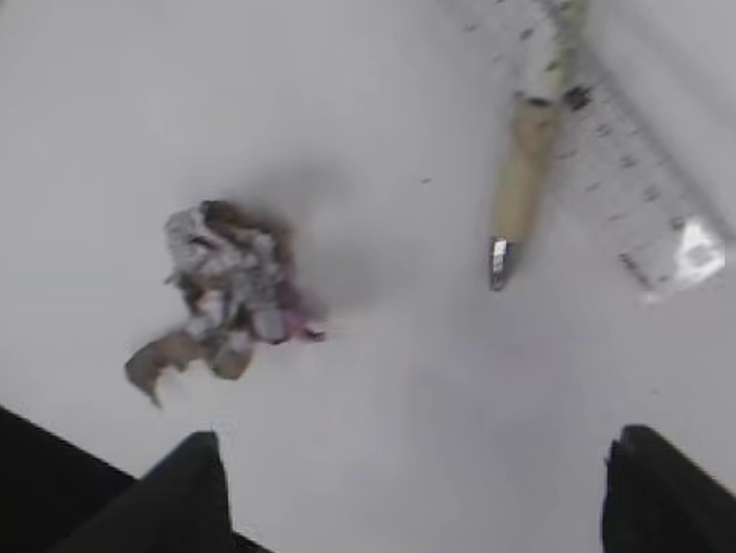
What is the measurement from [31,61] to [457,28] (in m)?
0.12

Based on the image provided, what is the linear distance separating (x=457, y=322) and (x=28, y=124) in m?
0.14

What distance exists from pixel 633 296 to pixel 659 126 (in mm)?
48

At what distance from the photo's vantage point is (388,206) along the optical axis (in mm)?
225

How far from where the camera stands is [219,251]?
21.6 centimetres

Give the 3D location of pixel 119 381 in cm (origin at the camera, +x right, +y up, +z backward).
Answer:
(-7.9, -3.4, -25.9)

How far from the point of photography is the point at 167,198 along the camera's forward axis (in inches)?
9.27

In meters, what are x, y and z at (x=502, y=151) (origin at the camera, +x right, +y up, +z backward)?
(0.036, 0.034, -0.213)

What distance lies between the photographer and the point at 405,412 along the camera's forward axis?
24.5 cm

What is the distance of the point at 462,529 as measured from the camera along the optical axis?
0.837 feet

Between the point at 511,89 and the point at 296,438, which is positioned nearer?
the point at 511,89

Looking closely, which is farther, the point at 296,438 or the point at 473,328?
the point at 296,438

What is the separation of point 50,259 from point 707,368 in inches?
7.83

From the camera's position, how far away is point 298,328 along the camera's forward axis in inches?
9.10

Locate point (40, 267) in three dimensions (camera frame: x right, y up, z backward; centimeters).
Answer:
(-10.0, 0.3, -25.0)

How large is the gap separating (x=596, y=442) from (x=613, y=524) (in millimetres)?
131

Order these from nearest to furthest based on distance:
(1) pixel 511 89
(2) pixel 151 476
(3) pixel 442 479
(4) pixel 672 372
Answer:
(2) pixel 151 476
(1) pixel 511 89
(4) pixel 672 372
(3) pixel 442 479

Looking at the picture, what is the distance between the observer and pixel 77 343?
0.26 metres

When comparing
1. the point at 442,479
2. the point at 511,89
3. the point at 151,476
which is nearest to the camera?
the point at 151,476

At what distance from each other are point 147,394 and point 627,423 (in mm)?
147

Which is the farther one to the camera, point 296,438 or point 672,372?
point 296,438

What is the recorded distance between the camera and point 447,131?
0.705 feet

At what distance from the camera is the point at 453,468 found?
0.25m
